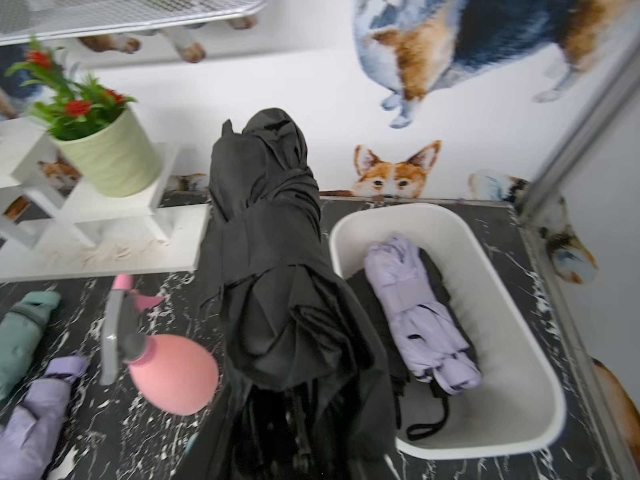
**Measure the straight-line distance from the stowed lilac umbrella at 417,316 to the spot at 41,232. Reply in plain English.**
Best guess: 77.5 cm.

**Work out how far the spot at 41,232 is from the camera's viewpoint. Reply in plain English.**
About 53.2 cm.

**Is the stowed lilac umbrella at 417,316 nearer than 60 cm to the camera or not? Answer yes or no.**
Yes

